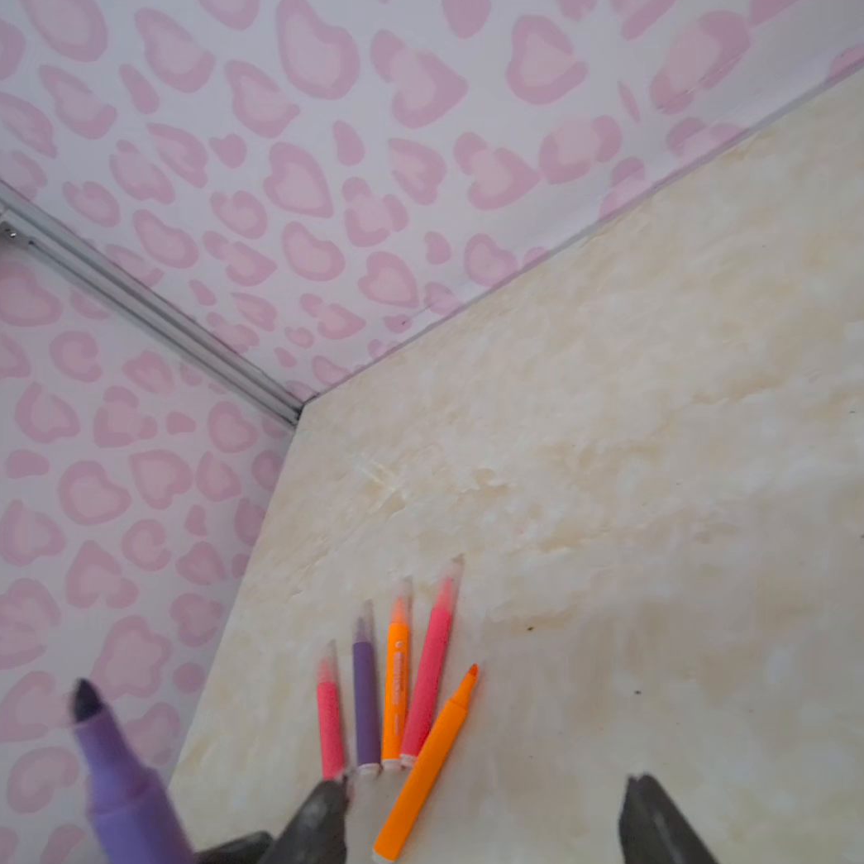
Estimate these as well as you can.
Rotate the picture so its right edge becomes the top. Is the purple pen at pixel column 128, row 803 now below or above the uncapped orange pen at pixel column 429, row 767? below
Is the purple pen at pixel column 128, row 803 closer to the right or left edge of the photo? left
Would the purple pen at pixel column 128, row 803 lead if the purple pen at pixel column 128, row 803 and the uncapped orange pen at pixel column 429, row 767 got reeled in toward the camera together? yes
